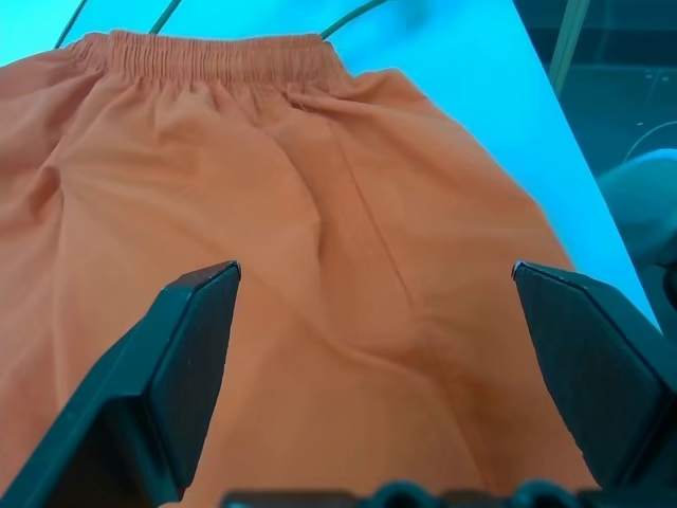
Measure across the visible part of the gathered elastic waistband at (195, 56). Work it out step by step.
Actual size ≈ 16.7 cm
Endpoints: (73, 54), (339, 60)
Size in pixels = √((339 - 73)² + (60 - 54)²) = 266 px
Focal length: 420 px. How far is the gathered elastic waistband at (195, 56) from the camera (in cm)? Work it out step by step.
Depth = focal length · actual size / size in pixels = 420 · 16.7 / 266 = 26.4 cm
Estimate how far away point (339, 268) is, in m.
0.18
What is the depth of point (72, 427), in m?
0.06
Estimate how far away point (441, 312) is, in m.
0.17
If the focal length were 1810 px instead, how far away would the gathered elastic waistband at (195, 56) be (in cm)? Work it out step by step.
Depth = focal length · actual size / size in pixels = 1810 · 16.7 / 266 = 113.6 cm
